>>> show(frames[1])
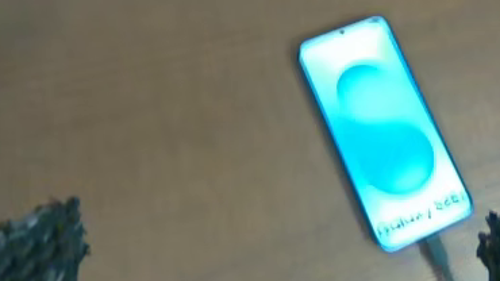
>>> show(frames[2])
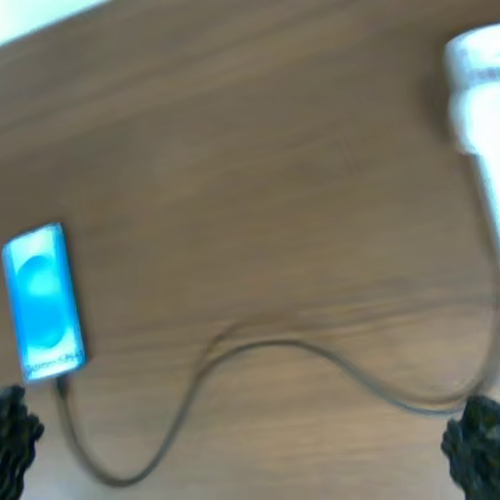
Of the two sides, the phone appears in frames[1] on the right.
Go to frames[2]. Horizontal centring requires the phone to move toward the right.
